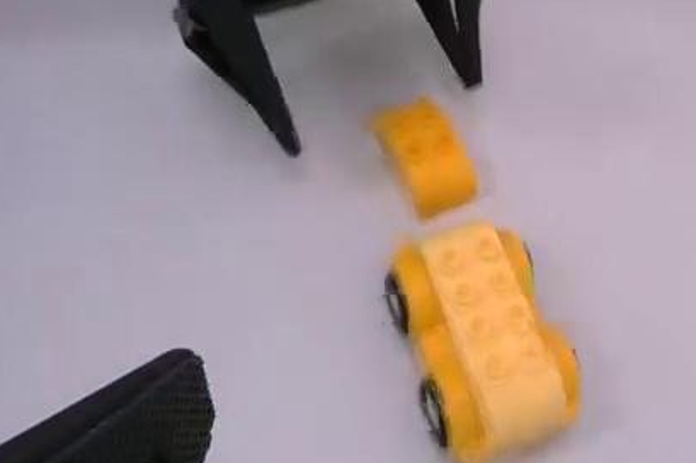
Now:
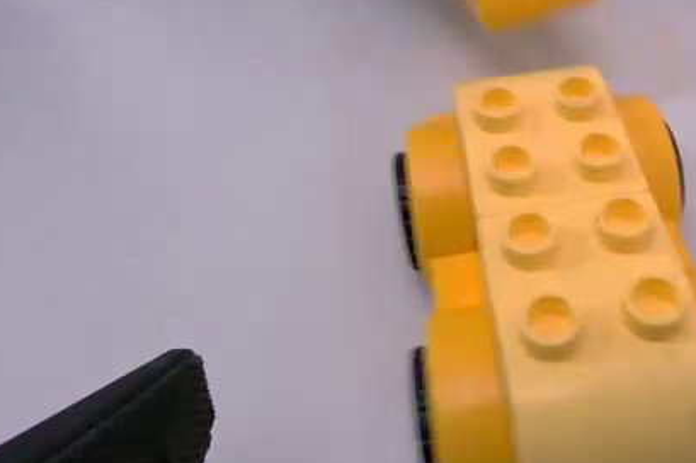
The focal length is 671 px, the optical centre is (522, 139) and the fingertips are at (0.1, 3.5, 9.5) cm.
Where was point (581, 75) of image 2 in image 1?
[487, 234]
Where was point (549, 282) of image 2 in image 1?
[491, 349]
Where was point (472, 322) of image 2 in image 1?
[450, 363]
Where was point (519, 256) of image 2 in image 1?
[477, 339]
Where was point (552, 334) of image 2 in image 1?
[497, 372]
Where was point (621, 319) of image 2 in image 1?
[521, 362]
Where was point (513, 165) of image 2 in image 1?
[464, 294]
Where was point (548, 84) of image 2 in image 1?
[472, 243]
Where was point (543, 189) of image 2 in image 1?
[479, 304]
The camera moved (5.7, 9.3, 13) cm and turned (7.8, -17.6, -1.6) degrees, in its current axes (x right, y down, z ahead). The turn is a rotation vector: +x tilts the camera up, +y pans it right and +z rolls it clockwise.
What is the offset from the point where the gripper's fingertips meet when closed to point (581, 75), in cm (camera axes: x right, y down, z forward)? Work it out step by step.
In image 1: (487, 234)
Lens distortion: small
Without the rotation = (487, 234) rotated by (-7.8, 17.6, 1.6) degrees = (695, 337)
Parallax in y = 337 − 75 = 262 px
Pixels from centre = 337 − 139 = 198 px
Depth = (focal length × move down − pixels from centre × move ahead) ÷ parallax = (671 × 9.3 − 198 × 13) ÷ 262 = (6240.3 − 2574) ÷ 262 = 3666.3 ÷ 262 = 14.0 cm
Right of the camera = (x − centre x) × depth ÷ focal length = (581 − 522) × 14.0 ÷ 671 = 1.2 cm
Down from the camera = (y − centre y) × depth ÷ focal length = (75 − 139) × 14.0 ÷ 671 = -1.3 cm
From the fingertips = (right, down, depth) − fingertips = (1.2, -1.3, 14.0) − (0.1, 3.5, 9.5) = (1.1, -4.8, 4.5) cm
Would closing now pinch that exact spot? no
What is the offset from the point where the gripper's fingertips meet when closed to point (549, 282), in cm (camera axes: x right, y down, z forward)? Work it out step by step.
In image 1: (491, 349)
Lens distortion: small
Without the rotation = (491, 349) rotated by (-7.8, 17.6, 1.6) degrees = (698, 466)
Parallax in y = 466 − 282 = 184 px
Pixels from centre = 466 − 139 = 327 px
Depth = (focal length × move down − pixels from centre × move ahead) ÷ parallax = (671 × 9.3 − 327 × 13) ÷ 184 = (6240.3 − 4251) ÷ 184 = 1989.3 ÷ 184 = 10.8 cm
Right of the camera = (x − centre x) × depth ÷ focal length = (549 − 522) × 10.8 ÷ 671 = 0.4 cm
Down from the camera = (y − centre y) × depth ÷ focal length = (282 − 139) × 10.8 ÷ 671 = 2.3 cm
From the fingertips = (right, down, depth) − fingertips = (0.4, 2.3, 10.8) − (0.1, 3.5, 9.5) = (0.3, -1.2, 1.3) cm
Would closing now pinch that exact spot? no
